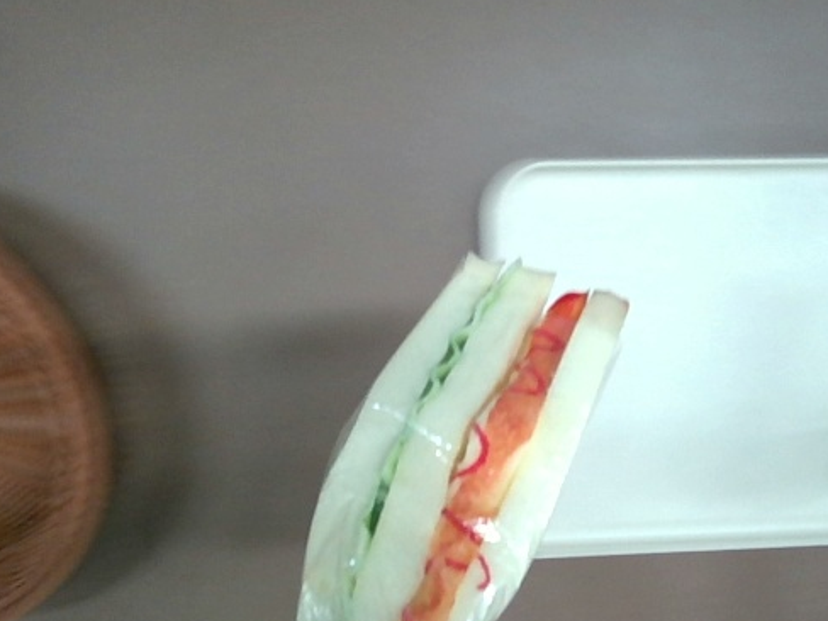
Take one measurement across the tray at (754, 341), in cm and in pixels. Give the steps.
True size: about 27.1 cm
Edge pixels: (750, 160), (756, 548)
Apparent size = sqrt((756 - 750)^2 + (548 - 160)^2) = 388 px
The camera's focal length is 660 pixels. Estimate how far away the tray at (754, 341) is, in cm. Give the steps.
Distance from the camera = focal length * true size / apparent size = 660 * 27.1 / 388 = 46.1 cm
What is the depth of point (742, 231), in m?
0.421
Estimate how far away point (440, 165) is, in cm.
40.7
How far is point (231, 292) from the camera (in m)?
0.421
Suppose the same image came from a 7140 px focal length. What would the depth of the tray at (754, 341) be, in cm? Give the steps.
Distance from the camera = focal length * true size / apparent size = 7140 * 27.1 / 388 = 498.7 cm
